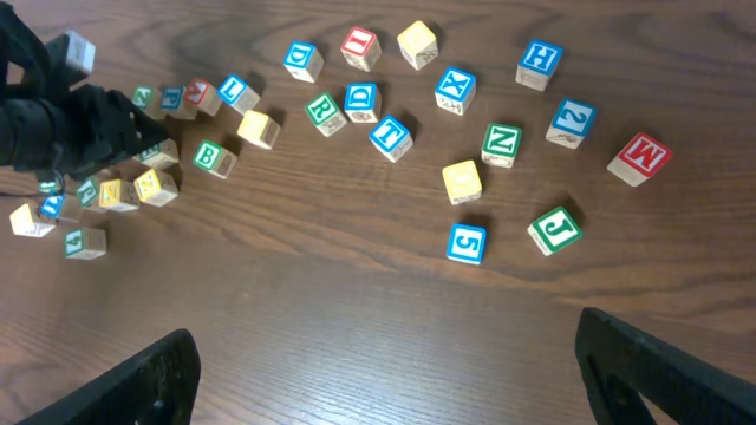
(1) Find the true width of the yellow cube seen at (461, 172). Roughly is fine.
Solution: 1 inch
